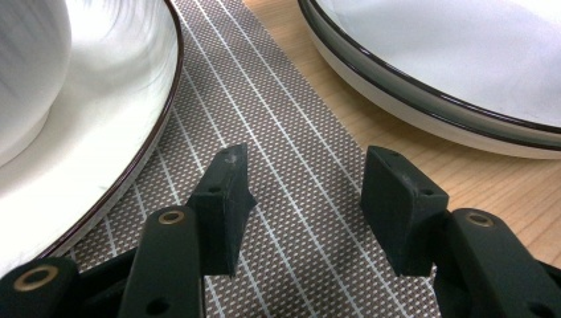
Which sits closer to the camera, the point at (451, 297) or the striped mat seen at (291, 172), in this frame?
=> The point at (451, 297)
Identify whichever of the point at (406, 19) and the point at (332, 35) lies farther from the camera.
=> The point at (406, 19)
What depth would a depth sensor at the camera report for the point at (381, 180)? Report lengths in cm.
=> 8.2 centimetres
From the camera, how far is the point at (32, 119)? Report lengths in cm.
=> 8.8 centimetres
I'd like the distance from the camera to the point at (122, 212). Report lengths in cm.
=> 10.6 centimetres
depth from camera for the point at (459, 130)
Report lengths in cm.
=> 9.0 centimetres
